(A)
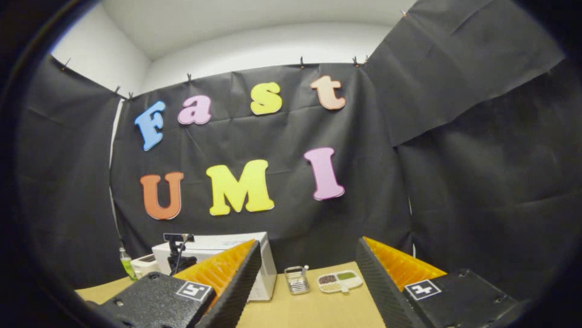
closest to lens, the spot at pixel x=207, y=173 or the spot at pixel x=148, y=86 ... the spot at pixel x=207, y=173
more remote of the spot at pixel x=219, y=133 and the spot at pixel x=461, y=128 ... the spot at pixel x=219, y=133
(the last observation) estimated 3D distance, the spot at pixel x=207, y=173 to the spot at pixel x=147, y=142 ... 21 inches
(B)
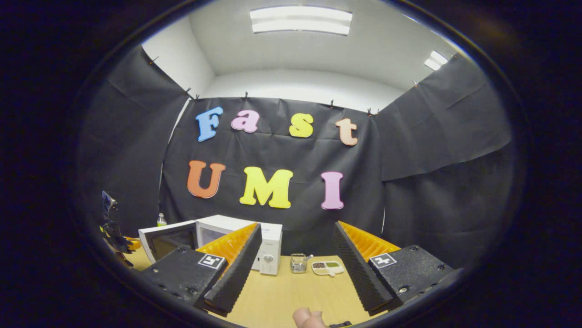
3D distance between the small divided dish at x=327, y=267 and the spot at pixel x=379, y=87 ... 110 inches
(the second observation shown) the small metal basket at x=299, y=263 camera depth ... 23 inches
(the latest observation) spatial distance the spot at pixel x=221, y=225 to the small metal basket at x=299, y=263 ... 17 inches
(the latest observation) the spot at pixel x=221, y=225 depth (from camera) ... 24 inches
